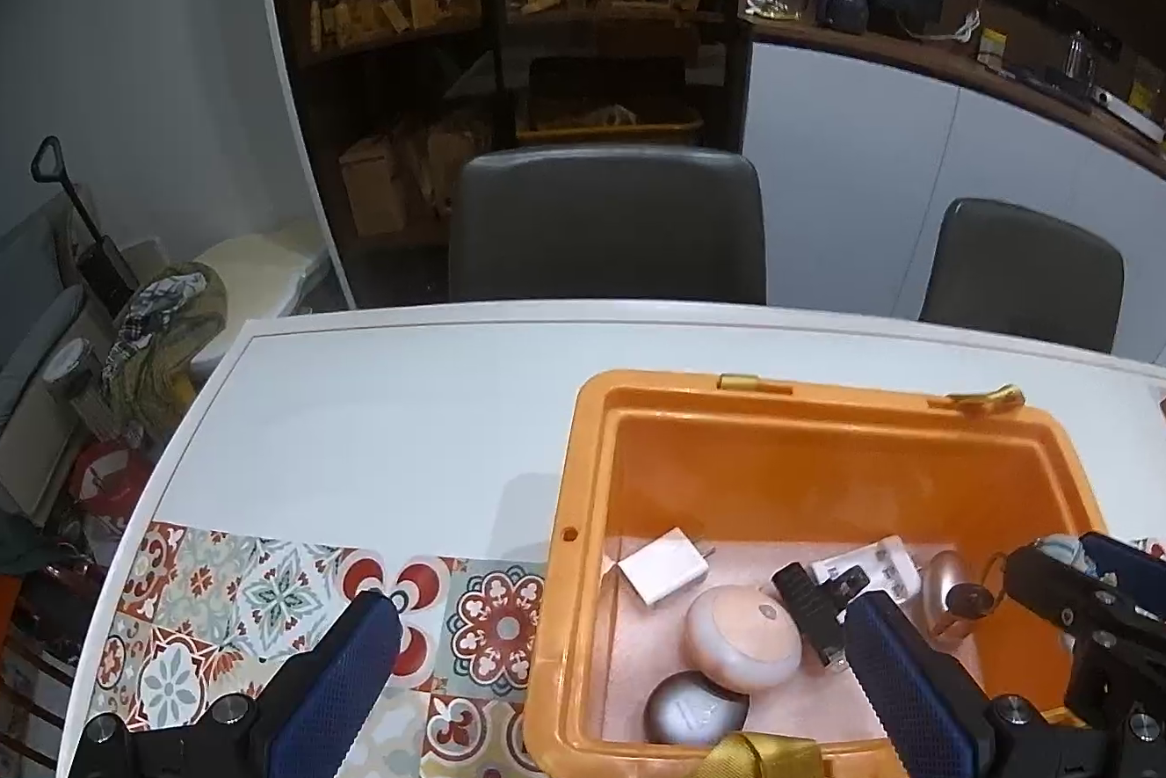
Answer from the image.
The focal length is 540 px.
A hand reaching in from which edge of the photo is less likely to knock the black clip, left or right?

left

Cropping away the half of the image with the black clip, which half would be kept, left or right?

left

